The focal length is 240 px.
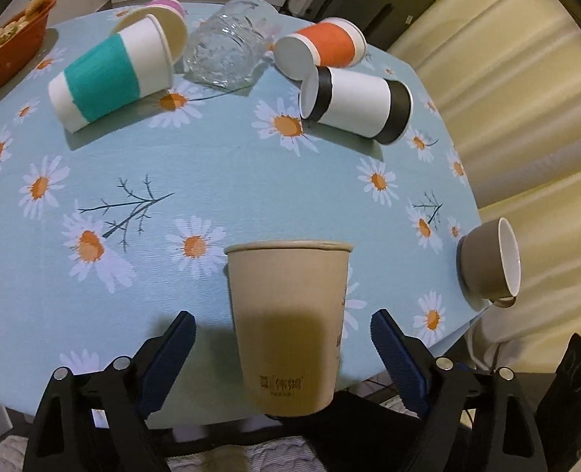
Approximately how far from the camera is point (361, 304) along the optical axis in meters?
0.19

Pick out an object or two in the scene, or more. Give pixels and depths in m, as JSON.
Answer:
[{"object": "tan cup", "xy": [288, 323], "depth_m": 0.102}]

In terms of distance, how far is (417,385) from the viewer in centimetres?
6.2

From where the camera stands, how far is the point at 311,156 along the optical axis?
20.7 centimetres

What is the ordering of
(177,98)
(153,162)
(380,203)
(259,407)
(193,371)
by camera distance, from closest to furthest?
(259,407) → (193,371) → (153,162) → (177,98) → (380,203)

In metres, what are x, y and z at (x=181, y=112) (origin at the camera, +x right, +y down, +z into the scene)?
(-0.090, -0.104, 0.171)

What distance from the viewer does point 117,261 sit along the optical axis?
0.417ft

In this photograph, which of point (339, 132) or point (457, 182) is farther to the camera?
point (457, 182)

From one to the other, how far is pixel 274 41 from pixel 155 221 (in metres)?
0.22

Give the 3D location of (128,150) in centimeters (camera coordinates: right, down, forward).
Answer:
(-12.1, -6.6, 14.6)

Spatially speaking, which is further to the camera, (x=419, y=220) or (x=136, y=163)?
(x=419, y=220)

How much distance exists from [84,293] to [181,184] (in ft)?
0.33

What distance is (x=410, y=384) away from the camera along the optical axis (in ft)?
0.22

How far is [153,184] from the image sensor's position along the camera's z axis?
0.15m

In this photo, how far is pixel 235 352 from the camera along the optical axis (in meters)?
0.14

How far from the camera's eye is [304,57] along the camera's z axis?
0.19 meters

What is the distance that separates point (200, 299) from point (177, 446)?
0.54 metres

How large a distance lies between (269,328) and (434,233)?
0.24m
